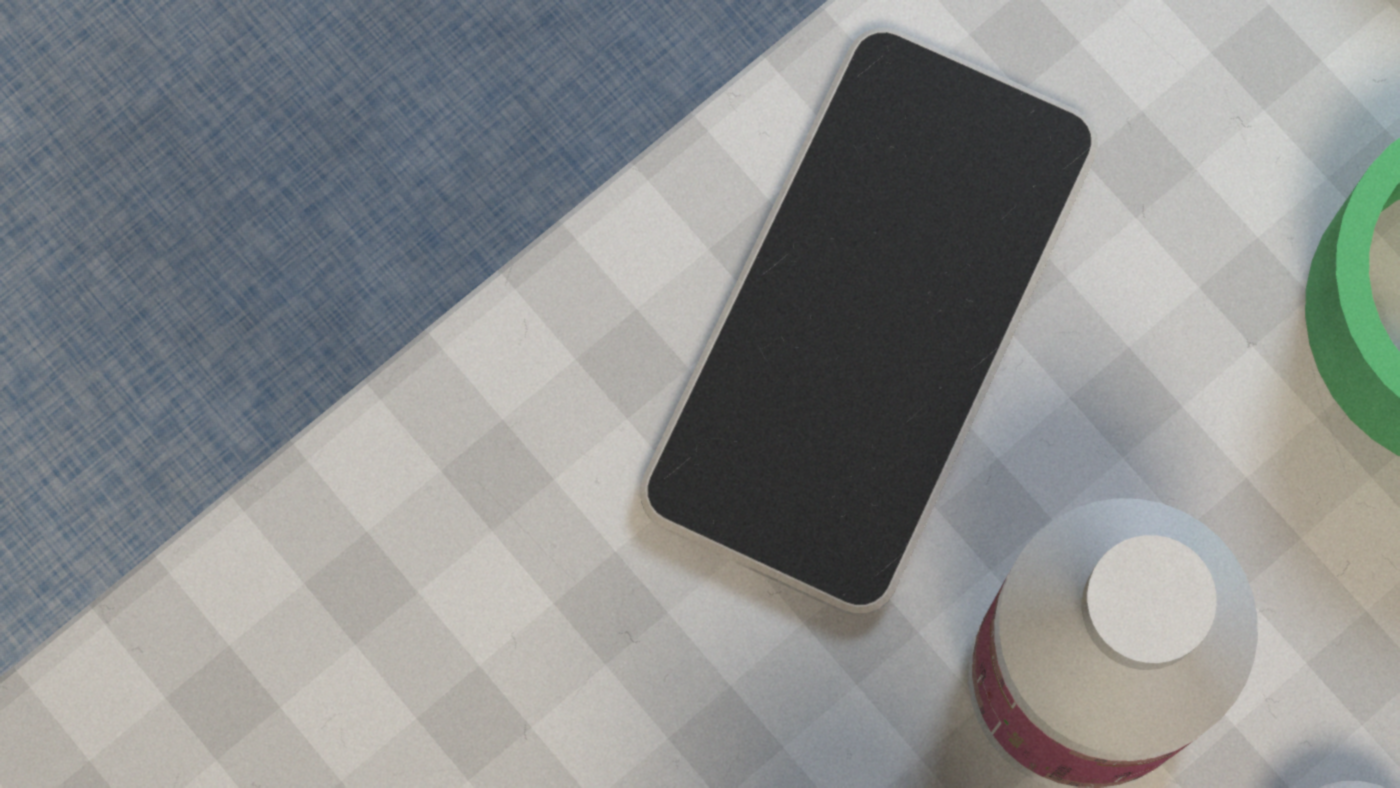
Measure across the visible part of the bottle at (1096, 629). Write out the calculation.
Real size: about 6.2 cm
Edge pixels: (1028, 544), (1188, 744)
Apparent size = sqrt((1188 - 1028)^2 + (744 - 544)^2) = 256 px
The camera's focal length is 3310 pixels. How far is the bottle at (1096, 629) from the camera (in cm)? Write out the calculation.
Distance from the camera = focal length * real size / apparent size = 3310 * 6.2 / 256 = 80.2 cm
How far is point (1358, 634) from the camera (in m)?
0.91
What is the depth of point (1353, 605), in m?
0.92
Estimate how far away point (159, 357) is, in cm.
177.9
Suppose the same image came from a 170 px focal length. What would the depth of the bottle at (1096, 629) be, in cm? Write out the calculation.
Distance from the camera = focal length * real size / apparent size = 170 * 6.2 / 256 = 4.1 cm
